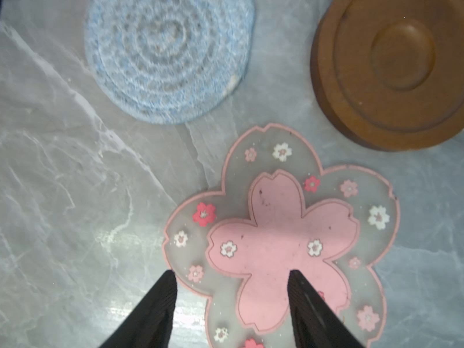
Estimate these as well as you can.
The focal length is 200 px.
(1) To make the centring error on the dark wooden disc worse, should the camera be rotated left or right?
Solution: Left.
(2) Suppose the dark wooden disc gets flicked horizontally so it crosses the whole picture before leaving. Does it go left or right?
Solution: Left.
